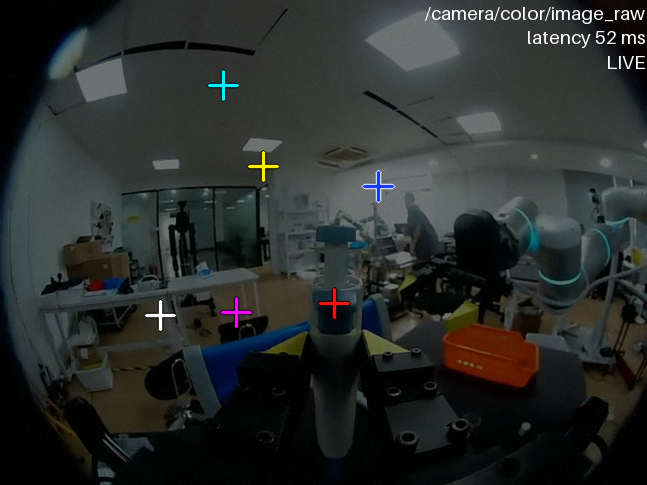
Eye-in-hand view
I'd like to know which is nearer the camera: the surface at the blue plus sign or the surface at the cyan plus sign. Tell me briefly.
Looks like the surface at the cyan plus sign.
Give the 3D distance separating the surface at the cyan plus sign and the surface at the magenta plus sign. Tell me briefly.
I get 2.81 m.
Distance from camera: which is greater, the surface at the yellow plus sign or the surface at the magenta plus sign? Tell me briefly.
It's the surface at the yellow plus sign.
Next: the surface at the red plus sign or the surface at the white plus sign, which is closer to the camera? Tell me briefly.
Looks like the surface at the red plus sign.
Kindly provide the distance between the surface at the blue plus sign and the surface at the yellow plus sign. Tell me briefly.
3.53 m or so.
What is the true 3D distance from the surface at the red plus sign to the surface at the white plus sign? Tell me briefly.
Straight line: 3.46 m.
